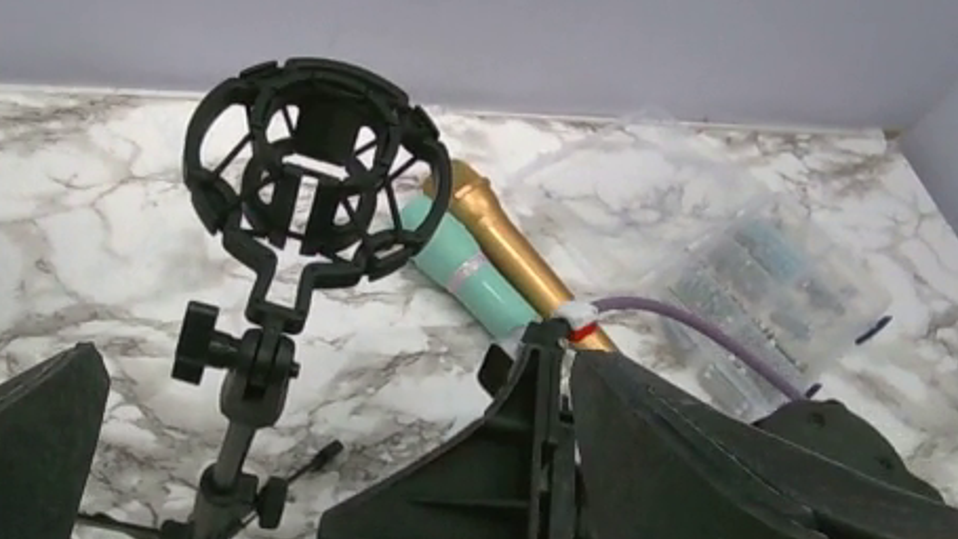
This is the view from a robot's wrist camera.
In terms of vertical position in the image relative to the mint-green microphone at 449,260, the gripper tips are further down.
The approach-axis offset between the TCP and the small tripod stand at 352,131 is 6.0 in.
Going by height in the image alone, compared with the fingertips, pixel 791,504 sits lower.
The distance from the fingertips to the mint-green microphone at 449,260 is 17.5 in.
